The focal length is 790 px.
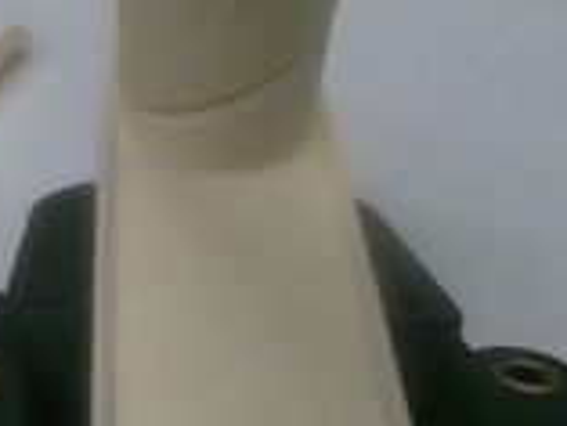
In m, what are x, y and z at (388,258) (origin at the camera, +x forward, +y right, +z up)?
(0.094, 0.011, -0.005)

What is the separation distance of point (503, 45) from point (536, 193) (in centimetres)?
7.1

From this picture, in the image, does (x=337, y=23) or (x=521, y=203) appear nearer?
(x=521, y=203)

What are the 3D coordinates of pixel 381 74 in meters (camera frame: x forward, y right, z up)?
(0.282, 0.032, 0.048)

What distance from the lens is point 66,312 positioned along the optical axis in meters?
0.08

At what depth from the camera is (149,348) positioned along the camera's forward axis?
76 millimetres

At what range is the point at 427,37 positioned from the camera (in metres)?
0.29

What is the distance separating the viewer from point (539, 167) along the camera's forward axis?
0.25m

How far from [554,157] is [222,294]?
0.19m

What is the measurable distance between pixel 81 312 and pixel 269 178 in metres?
0.03

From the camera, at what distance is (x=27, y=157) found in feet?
0.86

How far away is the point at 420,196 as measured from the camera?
241 millimetres

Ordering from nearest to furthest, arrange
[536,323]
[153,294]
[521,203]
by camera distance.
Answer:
[153,294] → [536,323] → [521,203]

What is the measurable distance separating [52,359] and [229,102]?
0.114 ft

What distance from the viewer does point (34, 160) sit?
0.26m

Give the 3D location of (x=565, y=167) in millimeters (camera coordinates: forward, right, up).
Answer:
(247, 79, 13)

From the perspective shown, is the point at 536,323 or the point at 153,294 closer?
the point at 153,294

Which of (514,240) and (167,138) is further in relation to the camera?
(514,240)

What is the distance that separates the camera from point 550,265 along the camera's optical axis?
0.22 m

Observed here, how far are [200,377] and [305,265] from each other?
18mm

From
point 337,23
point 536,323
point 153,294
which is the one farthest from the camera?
point 337,23

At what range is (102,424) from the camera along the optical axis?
70mm
